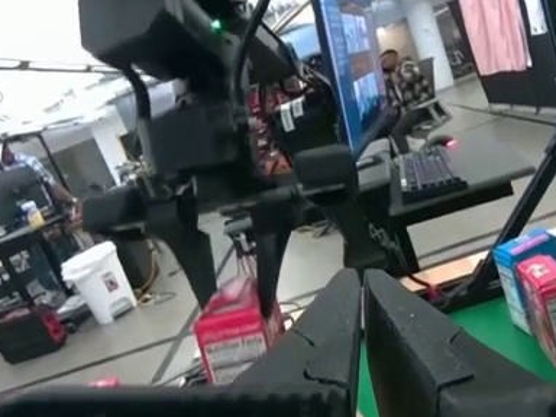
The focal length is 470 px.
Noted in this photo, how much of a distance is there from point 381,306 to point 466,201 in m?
1.094

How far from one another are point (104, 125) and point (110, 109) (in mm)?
188

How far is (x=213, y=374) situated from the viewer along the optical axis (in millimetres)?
289

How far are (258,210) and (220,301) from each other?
6.3 centimetres

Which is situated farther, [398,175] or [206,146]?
[398,175]

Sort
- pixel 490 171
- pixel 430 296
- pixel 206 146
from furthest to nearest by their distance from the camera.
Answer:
pixel 490 171 → pixel 430 296 → pixel 206 146

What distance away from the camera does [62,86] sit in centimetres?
528.4

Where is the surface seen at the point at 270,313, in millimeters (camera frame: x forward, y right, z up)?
(309, -5, -69)

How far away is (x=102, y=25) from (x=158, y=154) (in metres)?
0.077

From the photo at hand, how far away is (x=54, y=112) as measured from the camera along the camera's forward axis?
5370 millimetres

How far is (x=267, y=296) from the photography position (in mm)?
308

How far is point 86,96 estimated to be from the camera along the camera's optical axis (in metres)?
5.322

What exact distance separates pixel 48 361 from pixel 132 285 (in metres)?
0.927

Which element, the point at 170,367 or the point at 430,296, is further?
the point at 170,367

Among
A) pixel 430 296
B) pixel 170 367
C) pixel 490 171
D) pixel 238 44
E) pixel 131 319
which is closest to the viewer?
pixel 238 44

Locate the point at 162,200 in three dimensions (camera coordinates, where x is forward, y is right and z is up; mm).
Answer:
(317, -75, 5)

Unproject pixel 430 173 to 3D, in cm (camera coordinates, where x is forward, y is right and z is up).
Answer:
(122.7, 41.0, 9.5)

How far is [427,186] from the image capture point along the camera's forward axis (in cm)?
112.6

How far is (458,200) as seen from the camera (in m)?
1.089

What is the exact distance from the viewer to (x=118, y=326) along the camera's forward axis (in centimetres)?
393.2

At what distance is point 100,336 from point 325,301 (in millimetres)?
4163

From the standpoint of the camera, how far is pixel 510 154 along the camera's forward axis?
1197 millimetres

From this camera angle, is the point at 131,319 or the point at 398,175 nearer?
the point at 398,175
